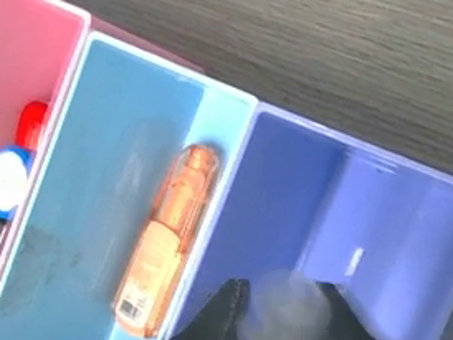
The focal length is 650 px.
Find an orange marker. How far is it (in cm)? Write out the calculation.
Pixel: (159, 258)
Endpoints: (129, 333), (204, 146)
Size in pixels = √((204 − 129)² + (333 − 146)²) = 201 px
Actual size ≈ 8.4 cm
Distance from the camera = focal length × actual size / size in pixels = 650 × 8.4 / 201 = 27.2 cm
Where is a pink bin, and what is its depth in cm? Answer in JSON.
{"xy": [15, 40], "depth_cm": 27.4}
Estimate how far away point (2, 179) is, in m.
0.237
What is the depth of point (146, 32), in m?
0.303
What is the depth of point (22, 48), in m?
0.278
